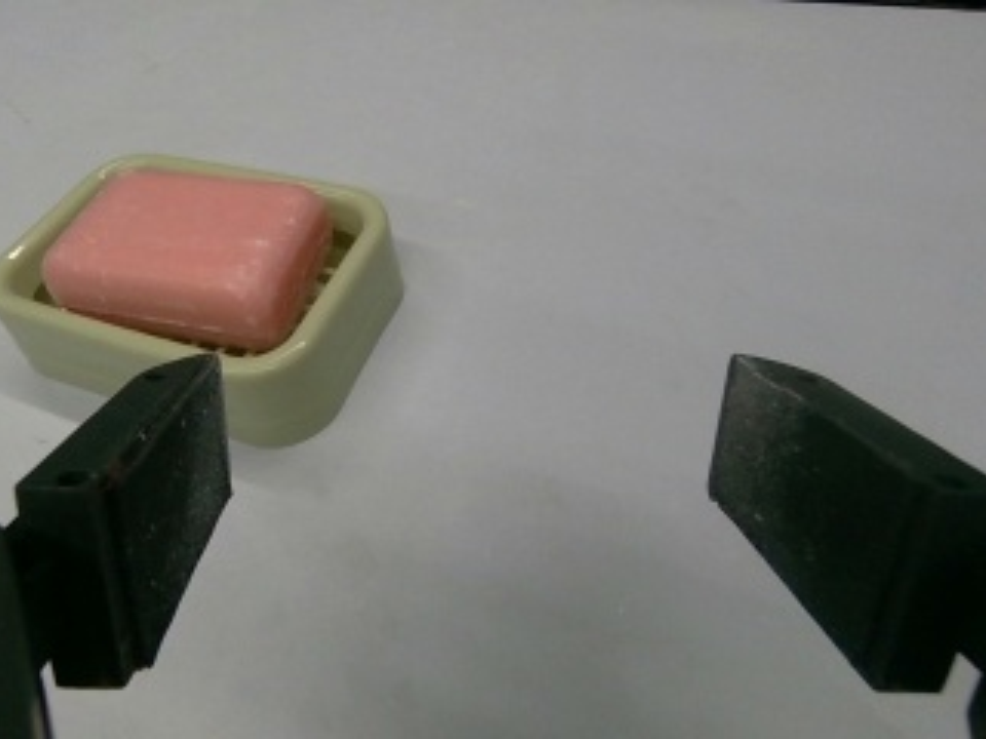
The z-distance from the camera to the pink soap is 7.6 inches.
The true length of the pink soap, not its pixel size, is 3.1 inches.
